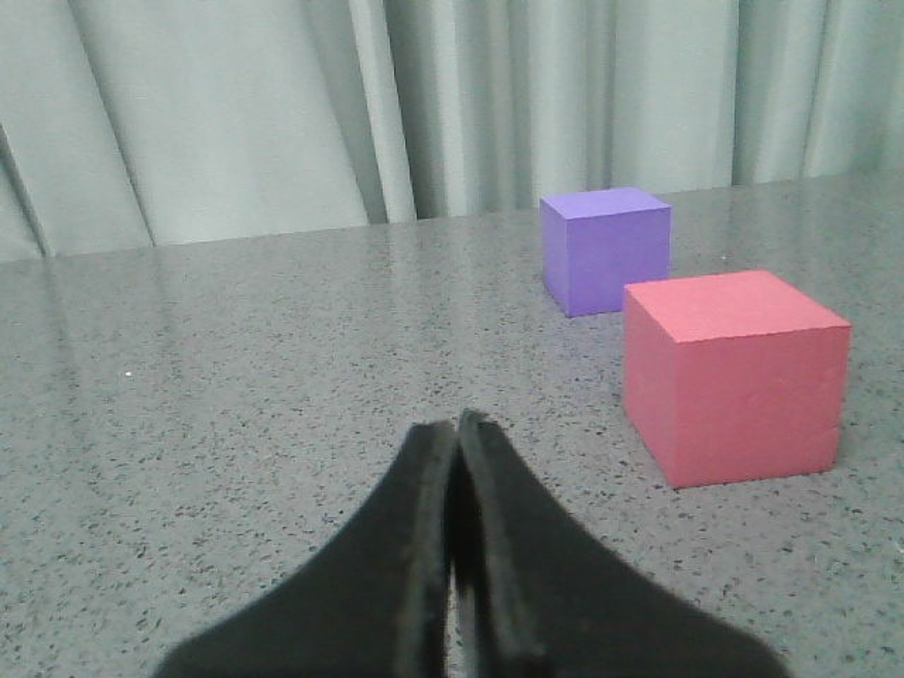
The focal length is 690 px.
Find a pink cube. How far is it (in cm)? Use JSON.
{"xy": [736, 360], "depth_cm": 23.3}
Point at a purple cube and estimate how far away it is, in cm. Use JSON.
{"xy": [603, 236], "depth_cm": 38.8}
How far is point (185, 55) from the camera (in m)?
0.58
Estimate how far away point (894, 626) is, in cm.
18.8
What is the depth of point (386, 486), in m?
0.09
